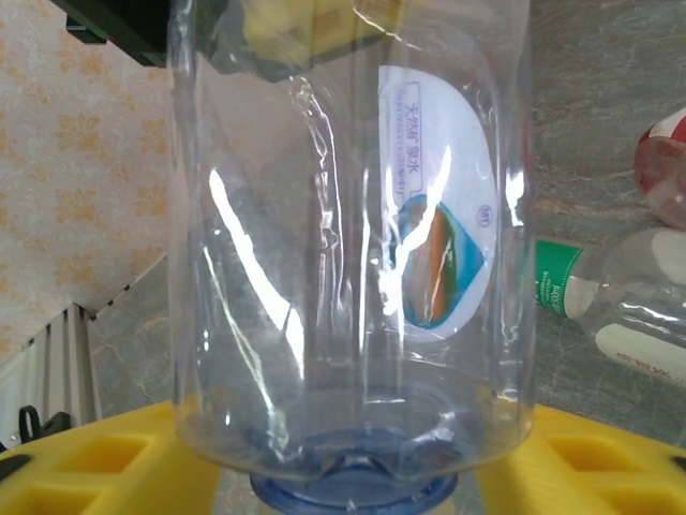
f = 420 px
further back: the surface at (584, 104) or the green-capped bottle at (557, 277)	The surface at (584, 104).
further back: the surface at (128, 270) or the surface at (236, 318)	The surface at (128, 270).
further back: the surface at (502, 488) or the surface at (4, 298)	The surface at (4, 298).
